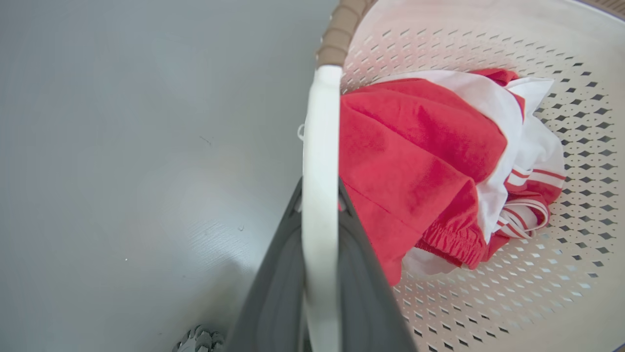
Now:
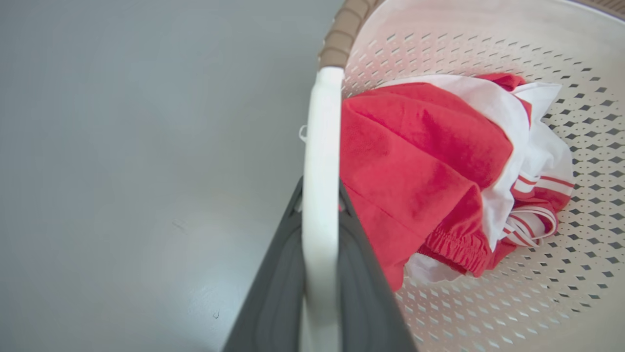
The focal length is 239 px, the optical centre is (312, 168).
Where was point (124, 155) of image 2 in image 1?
[200, 17]
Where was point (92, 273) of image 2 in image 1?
[177, 98]
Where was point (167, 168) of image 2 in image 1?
[228, 29]
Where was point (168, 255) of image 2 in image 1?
[227, 90]
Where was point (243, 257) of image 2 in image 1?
[276, 98]
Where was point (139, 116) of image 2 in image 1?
out of view
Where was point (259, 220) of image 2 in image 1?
[288, 73]
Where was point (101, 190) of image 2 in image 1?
[185, 40]
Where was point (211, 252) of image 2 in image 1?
[255, 92]
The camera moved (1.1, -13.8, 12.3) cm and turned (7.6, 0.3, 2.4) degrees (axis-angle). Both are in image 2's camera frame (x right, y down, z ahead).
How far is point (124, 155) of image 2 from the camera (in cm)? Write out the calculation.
In image 1: (200, 17)
Lens distortion: small
With the camera's turn undone = (200, 17) rotated by (-7.6, -0.3, -2.4) degrees = (201, 62)
Parallax in y = 62 - 155 = -93 px
Pixels from centre = 62 - 168 = -106 px
Depth = (focal length × move down - pixels from centre × move ahead) / parallax = (239 × (-13.8) - (-106) × 12.3) / (-93) = (-3298.2 - (-1303.8)) / (-93) = -1994.4 / (-93) = 21.4 cm
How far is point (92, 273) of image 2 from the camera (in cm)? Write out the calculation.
In image 1: (177, 98)
Lens distortion: too large to triangulate
Depth ≈ 20.3 cm
